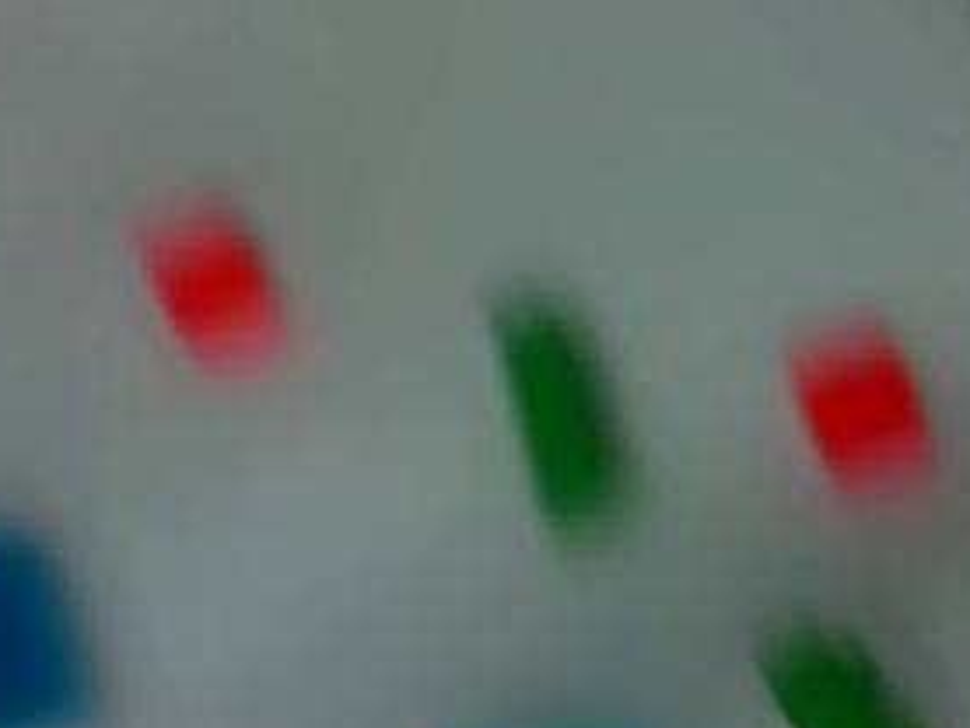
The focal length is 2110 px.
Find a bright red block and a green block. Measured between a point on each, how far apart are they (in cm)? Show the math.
Bright red block: pixel (866, 428), depth ≈ 31.6 cm
Green block: pixel (849, 715), depth ≈ 29.3 cm
Gap in the image plane ≈ 4.0 cm
Depth gap = 31.6 − 29.3 = 2.3 cm
Straight-line distance = √(gap in the image plane² + depth gap²) = √(4.0² + 2.3²) = 4.6 cm
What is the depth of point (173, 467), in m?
0.329
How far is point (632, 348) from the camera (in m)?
0.325
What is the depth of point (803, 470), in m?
0.316
